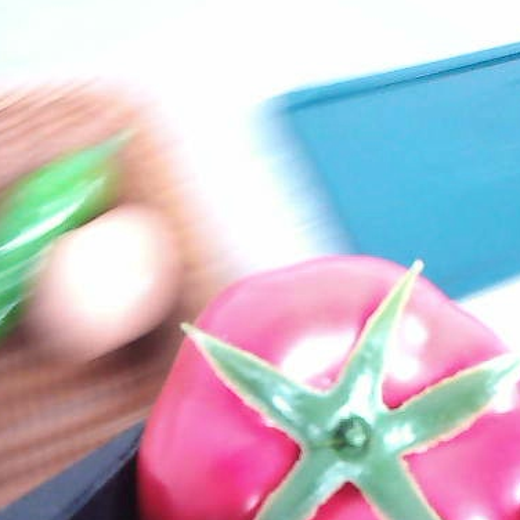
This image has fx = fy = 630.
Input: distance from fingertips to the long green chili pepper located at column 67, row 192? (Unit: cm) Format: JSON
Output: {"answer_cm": 21.2}
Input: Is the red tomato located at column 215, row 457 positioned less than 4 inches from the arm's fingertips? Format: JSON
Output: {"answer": true}
